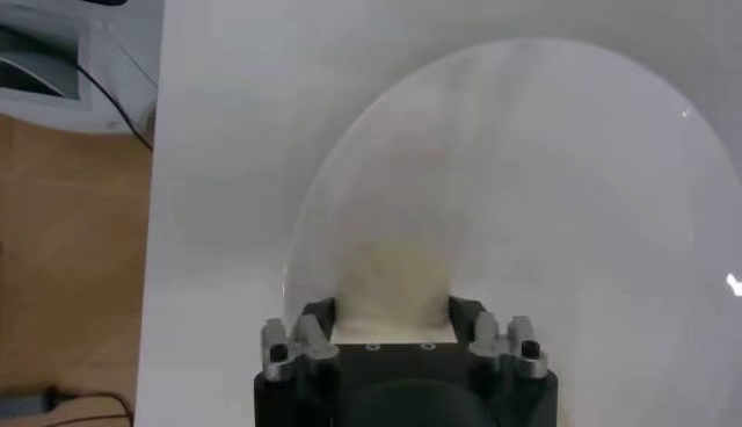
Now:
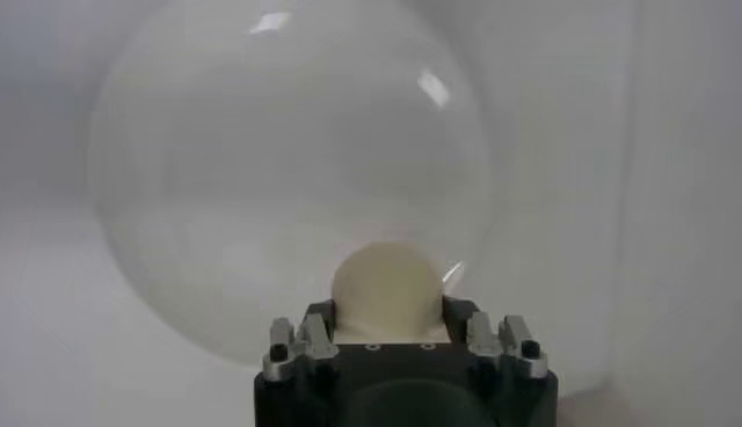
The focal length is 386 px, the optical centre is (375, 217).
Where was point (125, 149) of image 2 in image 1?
[336, 221]
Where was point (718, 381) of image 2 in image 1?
out of view
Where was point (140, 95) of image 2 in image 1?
[364, 156]
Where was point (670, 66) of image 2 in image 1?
out of view
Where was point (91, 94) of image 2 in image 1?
[305, 150]
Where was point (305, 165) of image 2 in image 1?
[543, 257]
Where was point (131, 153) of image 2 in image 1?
[341, 227]
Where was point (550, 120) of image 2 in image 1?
out of view
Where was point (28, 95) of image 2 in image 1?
[239, 148]
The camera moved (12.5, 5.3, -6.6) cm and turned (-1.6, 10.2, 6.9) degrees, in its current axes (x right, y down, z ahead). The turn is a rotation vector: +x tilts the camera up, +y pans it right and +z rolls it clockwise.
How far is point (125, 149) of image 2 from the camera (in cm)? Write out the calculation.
Match in image 1: (336, 221)
Lens distortion: small
Without the rotation = (336, 221) rotated by (1.6, -10.2, -6.9) degrees = (265, 219)
Disparity in x = 265 - 125 = 140 px
Pixels from centre = 265 - 375 = -110 px
Depth = (focal length * move right - pixels from centre * move ahead) / disparity = (386 * 12.5 - (-110) * (-6.6)) / 140 = (4825 - 726) / 140 = 4099 / 140 = 29.3 cm
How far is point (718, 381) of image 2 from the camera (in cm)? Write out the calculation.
Match in image 1: out of view, so can't triangulate
Depth ≈ 35.7 cm
